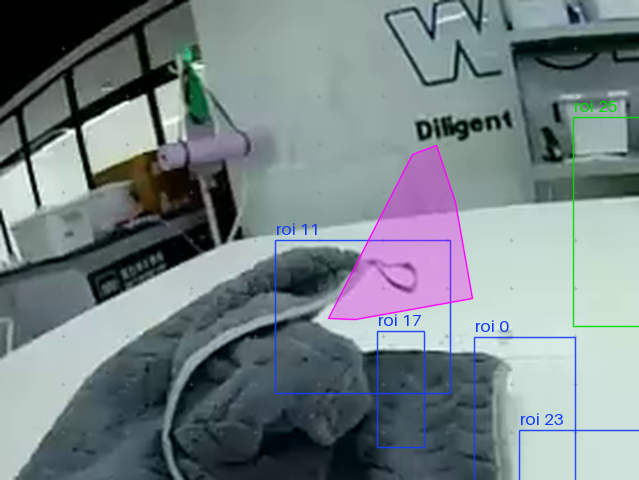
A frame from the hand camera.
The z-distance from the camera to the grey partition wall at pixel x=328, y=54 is eight feet.
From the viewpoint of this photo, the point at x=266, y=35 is nine feet away.
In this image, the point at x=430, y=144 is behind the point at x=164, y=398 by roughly seven feet.
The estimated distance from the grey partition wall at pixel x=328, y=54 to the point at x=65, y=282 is six feet.
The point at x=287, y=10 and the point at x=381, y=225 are seven feet apart.
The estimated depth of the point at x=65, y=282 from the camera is seven feet.
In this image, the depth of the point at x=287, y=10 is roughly eight feet.
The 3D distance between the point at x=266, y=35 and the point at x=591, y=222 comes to eight feet.
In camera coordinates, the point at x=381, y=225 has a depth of three feet.
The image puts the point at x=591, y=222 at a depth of two feet.
